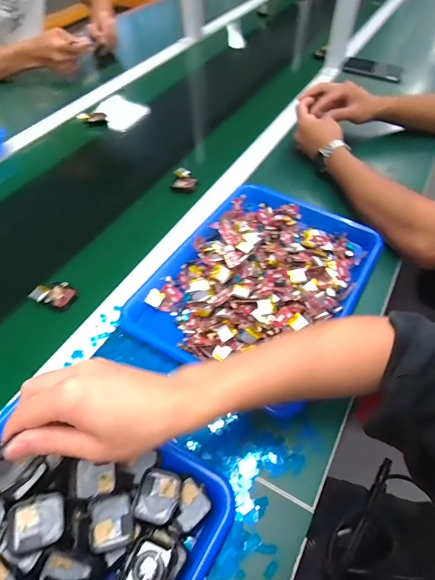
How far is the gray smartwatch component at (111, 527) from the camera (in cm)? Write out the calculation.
Endpoints: (110, 495), (110, 552)
Physical span ≈ 5.0 cm
Span in the image = 552 - 495 = 57 px
Focal length ≈ 350 px
Distance = focal length · physical span / span in the image = 350 · 5.0 / 57 = 30.7 cm
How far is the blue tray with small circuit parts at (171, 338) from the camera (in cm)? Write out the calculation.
Endpoints: (273, 190), (180, 364)
Physical span ≈ 26.8 cm
Span in the image = √((273 - 180)² + (364 - 190)²) = 197 px
Distance = focal length · physical span / span in the image = 350 · 26.8 / 197 = 47.6 cm
